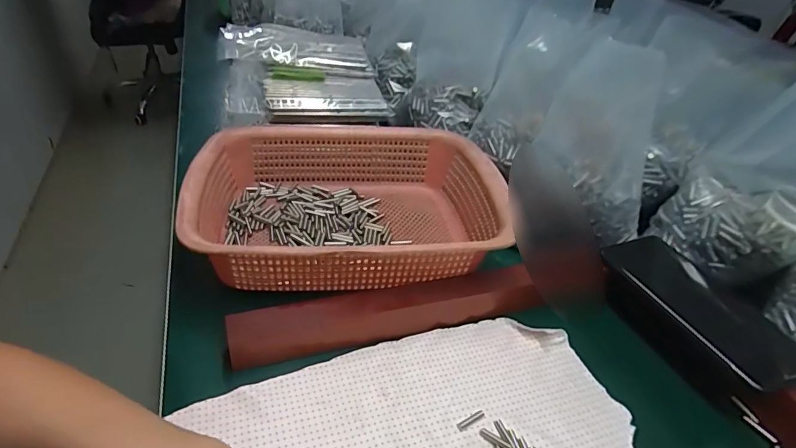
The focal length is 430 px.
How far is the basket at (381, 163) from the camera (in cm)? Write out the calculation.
Opposite edges: (176, 208), (510, 208)
Actual size ≈ 34.8 cm
Apparent size = 510 - 176 = 334 px
Depth = focal length * actual size / apparent size = 430 * 34.8 / 334 = 44.8 cm
